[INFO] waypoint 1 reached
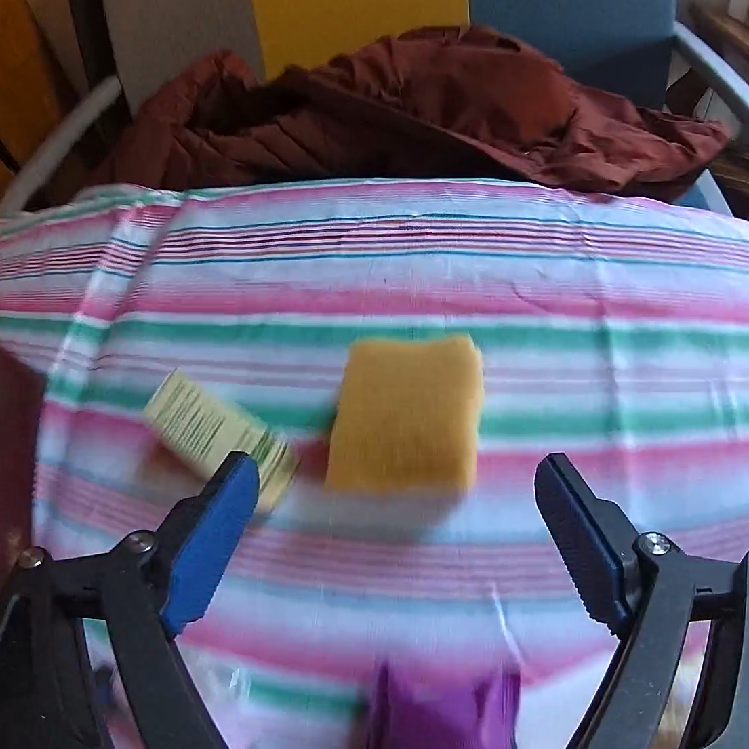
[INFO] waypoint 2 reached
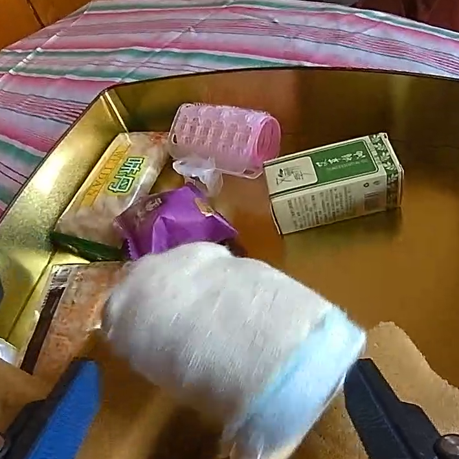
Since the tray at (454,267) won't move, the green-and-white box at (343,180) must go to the right in the image to meet it.
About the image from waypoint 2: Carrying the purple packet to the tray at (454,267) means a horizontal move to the right in the frame.
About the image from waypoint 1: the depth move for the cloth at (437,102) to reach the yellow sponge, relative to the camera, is closer
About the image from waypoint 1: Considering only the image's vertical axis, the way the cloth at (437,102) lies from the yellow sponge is up.
